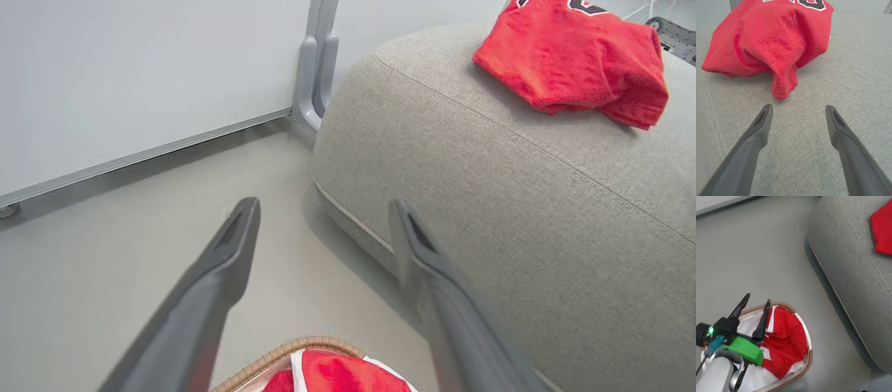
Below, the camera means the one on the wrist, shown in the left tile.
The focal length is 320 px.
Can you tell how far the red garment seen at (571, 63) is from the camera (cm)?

About 29.5 centimetres.

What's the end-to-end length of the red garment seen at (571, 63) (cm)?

Best guess, 17.8 centimetres.

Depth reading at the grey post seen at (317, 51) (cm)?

About 68.1 centimetres.

